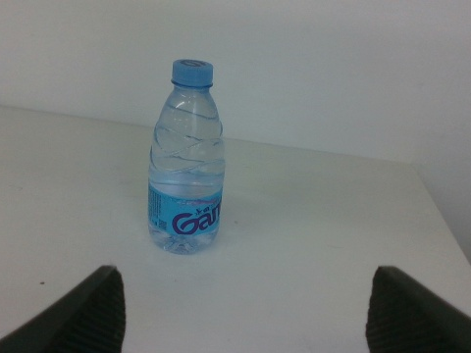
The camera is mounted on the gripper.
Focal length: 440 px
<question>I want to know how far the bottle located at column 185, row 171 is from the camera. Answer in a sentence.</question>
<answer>In camera coordinates, the bottle located at column 185, row 171 has a depth of 36.6 centimetres.</answer>
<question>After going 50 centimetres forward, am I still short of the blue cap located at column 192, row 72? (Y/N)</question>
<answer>N</answer>
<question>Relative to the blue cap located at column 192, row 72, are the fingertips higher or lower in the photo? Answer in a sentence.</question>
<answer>In the photo, the fingertips appear lower than the blue cap located at column 192, row 72.</answer>
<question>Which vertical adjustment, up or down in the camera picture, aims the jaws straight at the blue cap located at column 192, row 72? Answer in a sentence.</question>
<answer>To point right at the blue cap located at column 192, row 72, the image-frame shift for the gripper is up.</answer>
